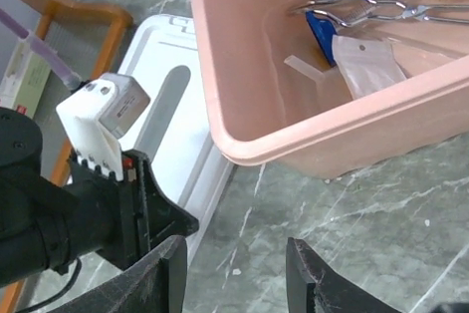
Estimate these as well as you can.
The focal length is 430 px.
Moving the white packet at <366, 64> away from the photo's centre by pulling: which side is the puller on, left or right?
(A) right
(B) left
(A)
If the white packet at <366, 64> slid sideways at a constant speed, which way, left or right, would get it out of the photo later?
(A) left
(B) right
(A)
